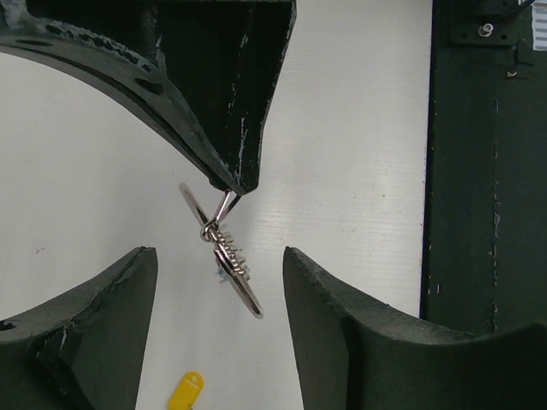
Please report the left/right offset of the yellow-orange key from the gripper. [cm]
Left 3.1cm.
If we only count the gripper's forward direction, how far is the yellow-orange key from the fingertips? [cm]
2.3cm.
